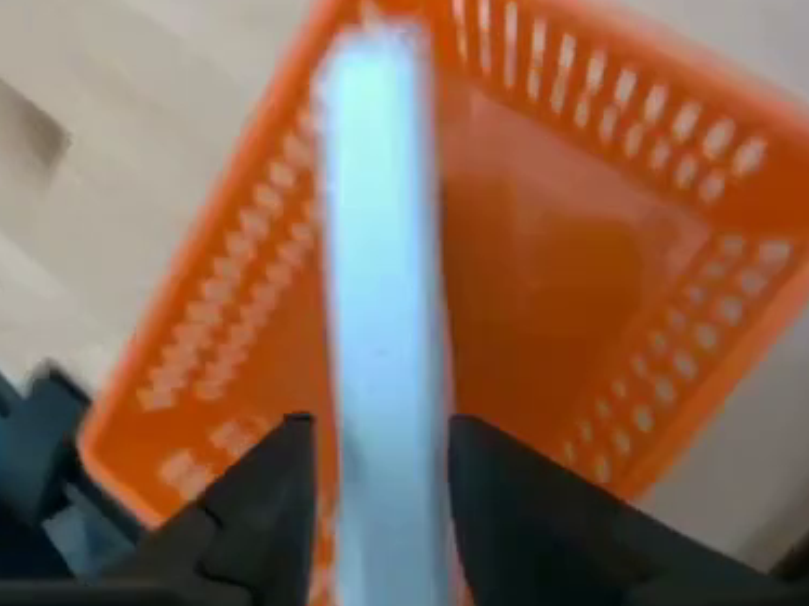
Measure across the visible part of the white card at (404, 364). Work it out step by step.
True size: about 1.9 cm
Edges: (332, 368), (449, 363)
Size in the image = sqrt((449 - 332)^2 + (368 - 363)^2) = 117 px
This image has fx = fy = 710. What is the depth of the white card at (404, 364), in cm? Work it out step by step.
Distance = focal length * true size / size in the image = 710 * 1.9 / 117 = 11.5 cm
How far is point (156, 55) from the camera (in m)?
0.23
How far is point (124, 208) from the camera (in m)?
0.24
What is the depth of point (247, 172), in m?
0.16
